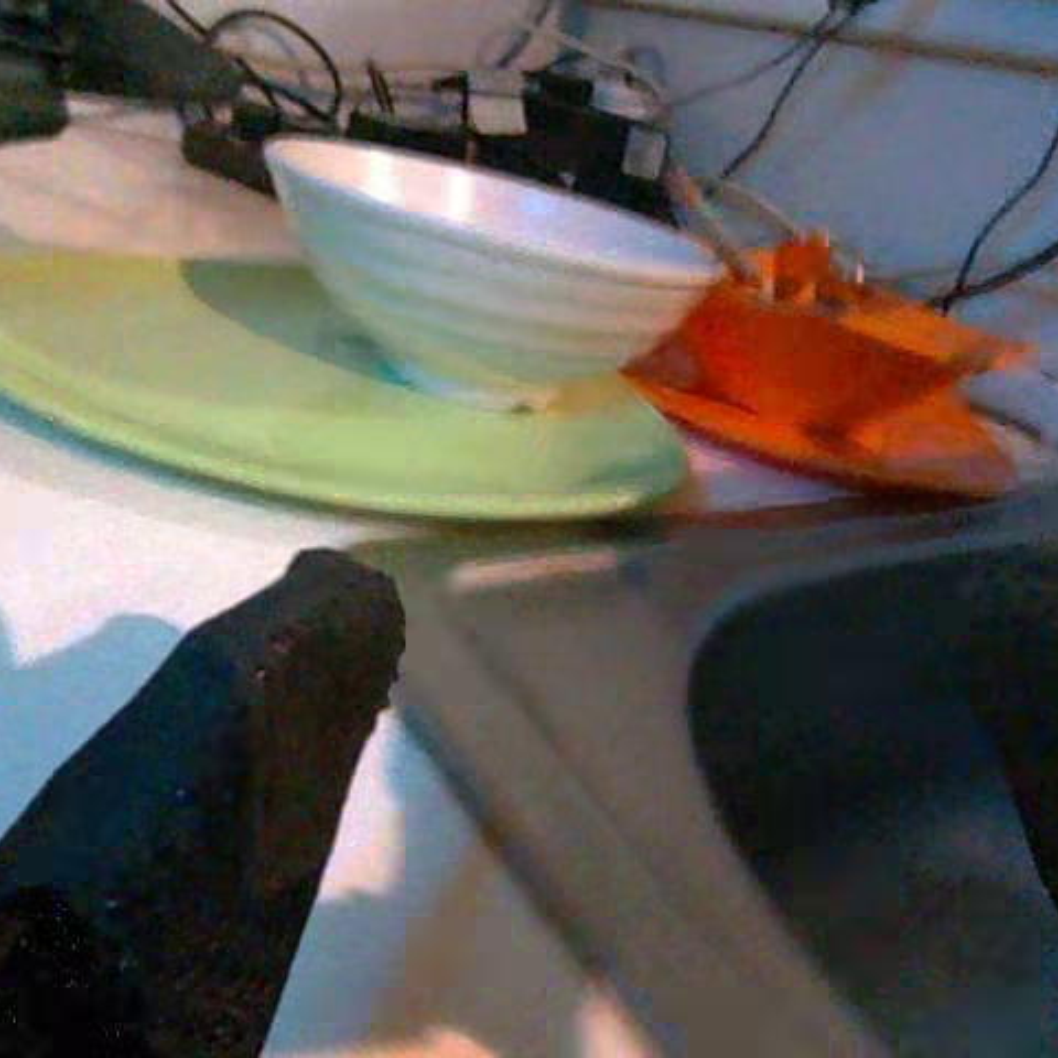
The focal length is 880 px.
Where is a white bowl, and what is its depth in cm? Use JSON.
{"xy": [501, 287], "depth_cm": 25.5}
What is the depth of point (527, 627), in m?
0.20
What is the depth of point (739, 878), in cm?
14.8
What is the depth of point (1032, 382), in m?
0.53
